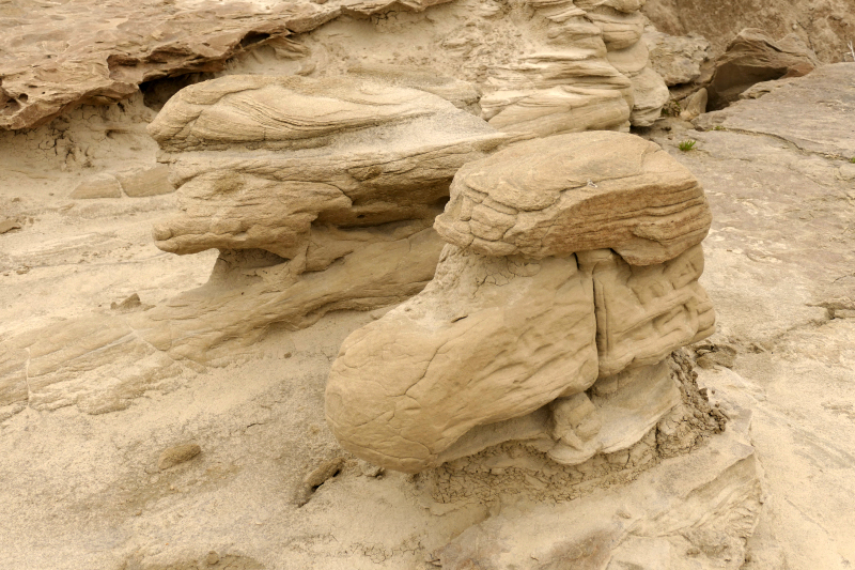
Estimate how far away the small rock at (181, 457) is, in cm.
397.5
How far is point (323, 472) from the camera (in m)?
3.87
